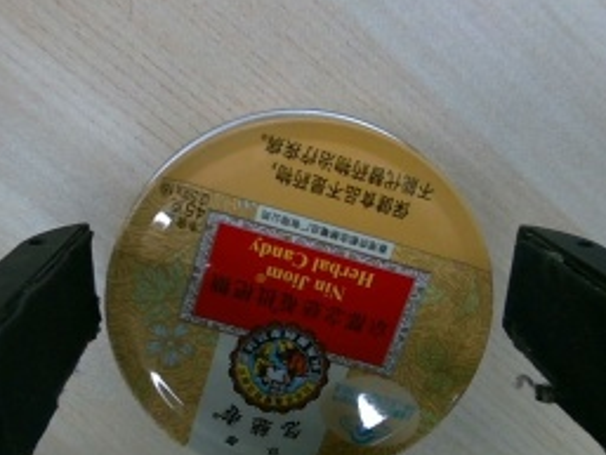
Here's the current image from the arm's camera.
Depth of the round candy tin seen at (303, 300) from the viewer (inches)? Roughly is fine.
4 inches or so.
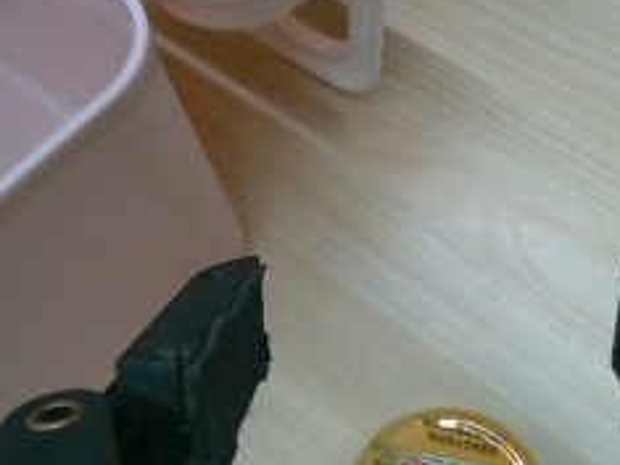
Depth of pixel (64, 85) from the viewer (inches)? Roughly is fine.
11 inches or so.
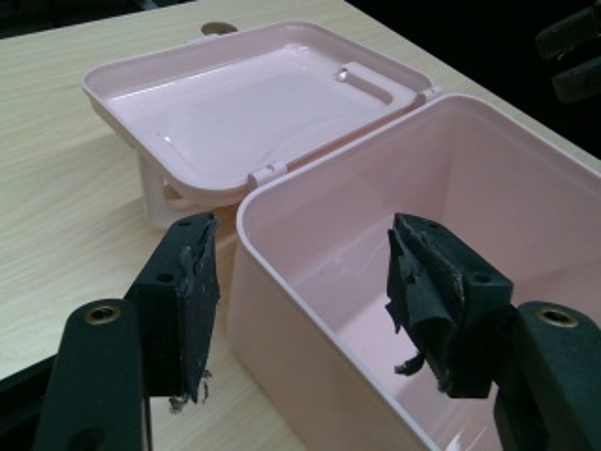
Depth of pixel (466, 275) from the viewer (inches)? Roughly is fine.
3 inches or so.
